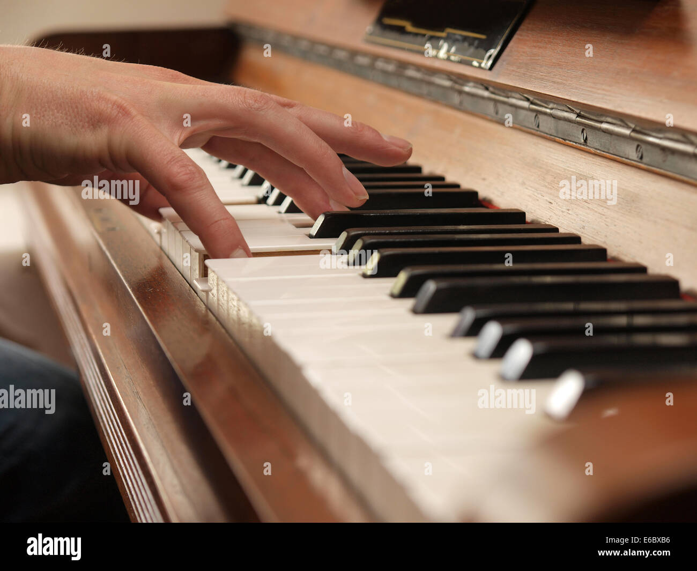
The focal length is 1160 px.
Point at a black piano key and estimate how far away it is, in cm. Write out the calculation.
Pixel: (540, 290)
Opposite edges: (417, 295), (678, 284)
Span in pixels = sqrt((678 - 417)^2 + (295 - 284)^2) = 261 px
Real span: about 8.8 cm
Distance = focal length * real span / span in pixels = 1160 * 8.8 / 261 = 39.1 cm
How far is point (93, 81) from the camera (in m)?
0.456
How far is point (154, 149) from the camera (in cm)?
44.0
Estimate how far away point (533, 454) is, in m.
0.307
